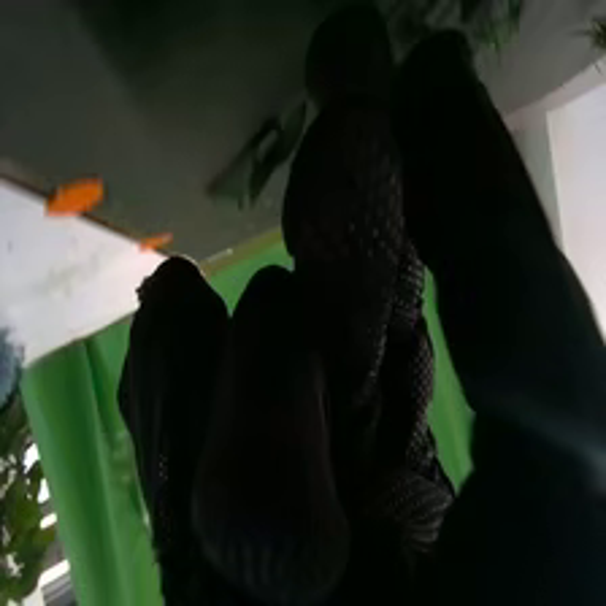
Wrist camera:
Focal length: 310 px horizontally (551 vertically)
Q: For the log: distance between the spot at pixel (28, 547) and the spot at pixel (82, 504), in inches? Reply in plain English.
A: The vector from the spot at pixel (28, 547) to the spot at pixel (82, 504) has a length of 56.6 inches.
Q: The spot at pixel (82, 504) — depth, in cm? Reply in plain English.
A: The spot at pixel (82, 504) appears at a camera distance of 121.5 centimetres.
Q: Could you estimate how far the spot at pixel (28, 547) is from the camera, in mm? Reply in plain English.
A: The spot at pixel (28, 547) sits 2097 millimetres from the camera.
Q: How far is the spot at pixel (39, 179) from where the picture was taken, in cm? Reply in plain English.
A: The depth of the spot at pixel (39, 179) is 9.1 centimetres.
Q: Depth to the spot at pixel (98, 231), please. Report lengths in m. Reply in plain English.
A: Relative to the camera, the spot at pixel (98, 231) sits at a depth of 0.138 metres.
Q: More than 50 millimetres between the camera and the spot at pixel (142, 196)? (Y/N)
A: Y
